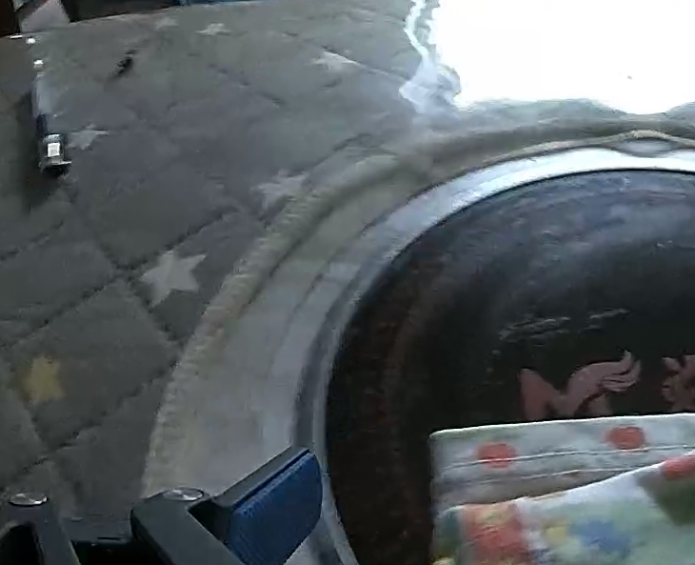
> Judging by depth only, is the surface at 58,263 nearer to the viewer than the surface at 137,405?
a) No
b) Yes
a
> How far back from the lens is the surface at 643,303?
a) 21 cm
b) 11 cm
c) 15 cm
a
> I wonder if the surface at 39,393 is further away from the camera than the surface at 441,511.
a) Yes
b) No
a
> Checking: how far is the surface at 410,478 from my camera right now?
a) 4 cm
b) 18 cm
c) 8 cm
b
